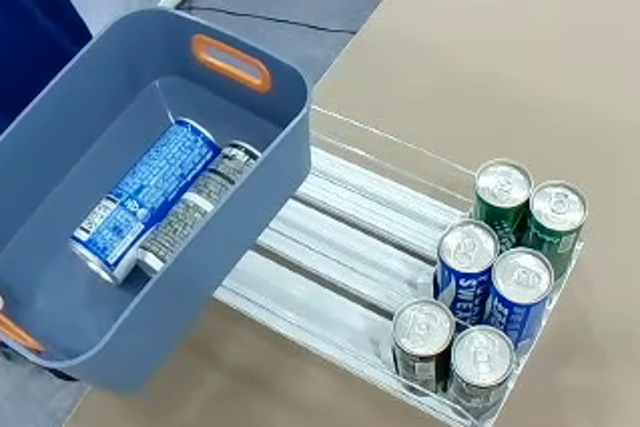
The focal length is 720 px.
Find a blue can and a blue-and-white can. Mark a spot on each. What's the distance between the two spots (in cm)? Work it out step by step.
Blue can: pixel (468, 249), depth: about 59.5 cm
Blue-and-white can: pixel (520, 271), depth: about 57.8 cm
Offset across the image: about 4.5 cm
Depth offset = 59.5 - 57.8 = 1.7 cm
Distance = sqrt(offset across the image^2 + depth offset^2) = sqrt(4.5^2 + 1.7^2) = 4.8 cm
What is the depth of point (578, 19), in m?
0.885
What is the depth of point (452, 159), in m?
0.808
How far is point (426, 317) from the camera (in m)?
0.591
